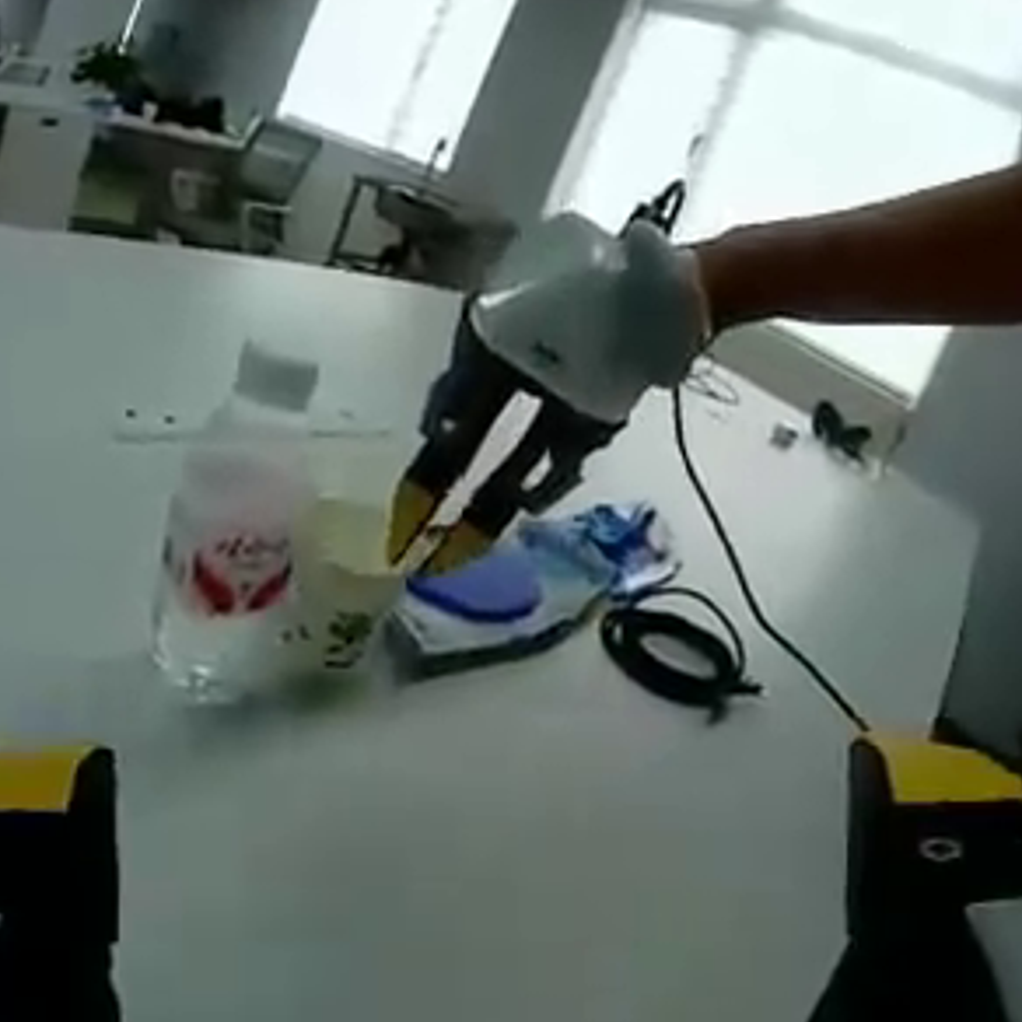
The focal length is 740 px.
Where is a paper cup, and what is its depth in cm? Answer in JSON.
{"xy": [348, 586], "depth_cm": 34.3}
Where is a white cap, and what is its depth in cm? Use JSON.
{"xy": [271, 376], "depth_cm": 27.6}
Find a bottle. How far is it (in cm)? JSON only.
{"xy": [246, 488], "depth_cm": 28.4}
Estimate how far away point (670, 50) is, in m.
2.79
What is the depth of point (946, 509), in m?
1.58
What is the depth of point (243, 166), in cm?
322.5
